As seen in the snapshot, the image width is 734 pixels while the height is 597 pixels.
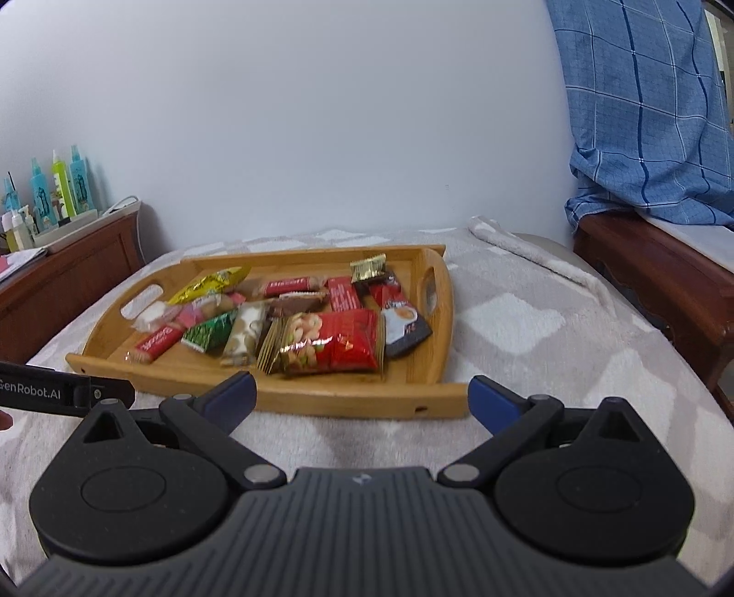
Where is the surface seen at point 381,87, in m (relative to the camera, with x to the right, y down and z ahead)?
(0.034, -0.375, 0.547)

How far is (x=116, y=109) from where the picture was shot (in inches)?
23.25

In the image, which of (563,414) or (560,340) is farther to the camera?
(560,340)

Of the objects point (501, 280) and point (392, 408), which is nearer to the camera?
point (392, 408)

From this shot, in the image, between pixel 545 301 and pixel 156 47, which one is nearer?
pixel 545 301

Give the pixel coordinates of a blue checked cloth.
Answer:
[642, 115]

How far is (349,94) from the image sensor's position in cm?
56.0

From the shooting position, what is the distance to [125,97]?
57.6 centimetres

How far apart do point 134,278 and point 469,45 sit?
75.9cm

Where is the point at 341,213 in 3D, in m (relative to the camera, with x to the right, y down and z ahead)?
(-0.042, -0.158, 0.671)

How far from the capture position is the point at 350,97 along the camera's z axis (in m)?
0.563

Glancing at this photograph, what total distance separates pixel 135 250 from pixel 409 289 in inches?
25.77

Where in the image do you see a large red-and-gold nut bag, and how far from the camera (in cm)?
(333, 344), 22.7 cm

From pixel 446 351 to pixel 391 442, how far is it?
7.0 cm

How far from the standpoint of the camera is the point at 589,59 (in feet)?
1.278

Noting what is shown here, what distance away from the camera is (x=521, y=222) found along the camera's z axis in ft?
2.070

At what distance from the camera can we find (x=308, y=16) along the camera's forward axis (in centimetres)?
48.6

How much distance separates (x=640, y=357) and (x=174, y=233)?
0.889 meters

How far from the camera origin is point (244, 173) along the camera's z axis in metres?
0.653
